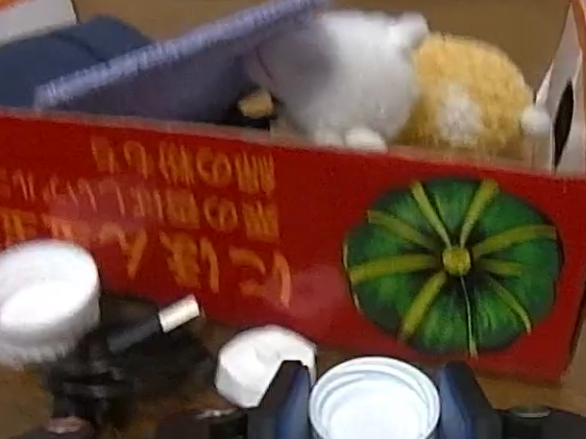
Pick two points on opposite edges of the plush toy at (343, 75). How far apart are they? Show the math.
Physical size ≈ 6.2 cm
Edge pixels: (246, 63), (416, 85)
Apparent size = √((416 - 246)² + (85 - 63)²) = 171 px
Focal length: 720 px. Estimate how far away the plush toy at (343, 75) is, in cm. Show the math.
Depth = focal length × physical size / apparent size = 720 × 6.2 / 171 = 26.1 cm
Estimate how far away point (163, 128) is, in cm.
19.1
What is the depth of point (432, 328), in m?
0.204
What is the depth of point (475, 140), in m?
0.304
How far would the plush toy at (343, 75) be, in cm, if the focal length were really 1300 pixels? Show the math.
Depth = focal length × physical size / apparent size = 1300 × 6.2 / 171 = 47.1 cm
